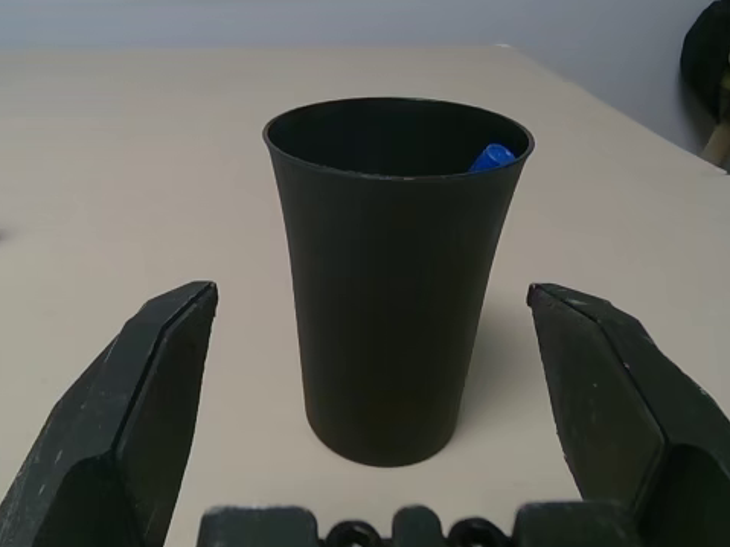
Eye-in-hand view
Quick one: depth of the black cup at (x=398, y=270) in cm? Return JSON. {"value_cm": 18.2}
From where the camera sits, does the spot at (x=313, y=145) lie nearer than the spot at (x=131, y=23)? Return JSON. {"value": true}
Find how much deeper the spot at (x=14, y=179) is than the spot at (x=695, y=540) in this image. In cm, please. Return JSON. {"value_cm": 37.4}
